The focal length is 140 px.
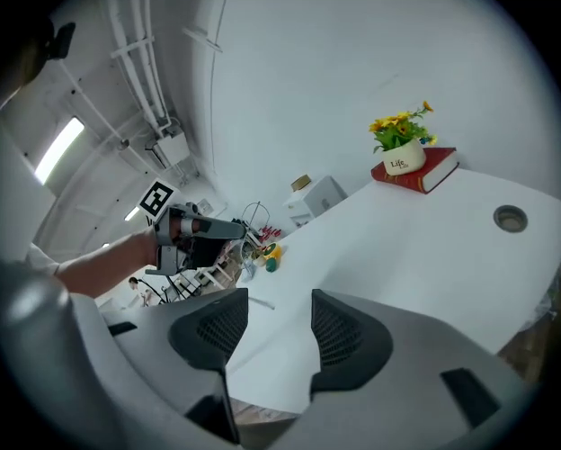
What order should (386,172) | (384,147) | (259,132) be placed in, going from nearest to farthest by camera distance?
1. (384,147)
2. (386,172)
3. (259,132)

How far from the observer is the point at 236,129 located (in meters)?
1.200

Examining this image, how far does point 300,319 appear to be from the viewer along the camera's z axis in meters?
0.251

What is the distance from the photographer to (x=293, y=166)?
105.2 centimetres

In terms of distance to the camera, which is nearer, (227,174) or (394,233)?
(394,233)

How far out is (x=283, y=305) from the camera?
0.318 metres

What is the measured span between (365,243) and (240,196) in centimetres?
271.7

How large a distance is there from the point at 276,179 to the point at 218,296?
55.15 inches

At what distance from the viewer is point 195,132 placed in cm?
207.6

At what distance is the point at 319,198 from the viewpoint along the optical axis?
814mm

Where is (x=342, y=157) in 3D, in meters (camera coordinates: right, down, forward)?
(0.362, -0.387, 0.698)

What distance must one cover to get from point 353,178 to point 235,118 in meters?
1.207

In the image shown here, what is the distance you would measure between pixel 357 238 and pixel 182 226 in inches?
15.33

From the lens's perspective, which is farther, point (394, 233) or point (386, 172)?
point (386, 172)

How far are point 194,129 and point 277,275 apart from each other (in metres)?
2.958

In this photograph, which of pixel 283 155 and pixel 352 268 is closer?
pixel 352 268

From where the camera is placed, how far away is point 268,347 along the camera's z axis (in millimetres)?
233

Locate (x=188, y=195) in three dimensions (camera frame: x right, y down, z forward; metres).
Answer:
(-3.218, -1.014, 4.154)

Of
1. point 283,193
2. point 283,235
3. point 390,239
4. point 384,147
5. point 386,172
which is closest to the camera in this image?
point 390,239

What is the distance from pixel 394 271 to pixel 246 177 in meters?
1.973

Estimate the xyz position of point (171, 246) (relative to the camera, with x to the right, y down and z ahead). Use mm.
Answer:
(-176, 35, 183)

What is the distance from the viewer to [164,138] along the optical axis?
170.3 centimetres

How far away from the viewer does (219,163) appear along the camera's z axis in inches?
88.61
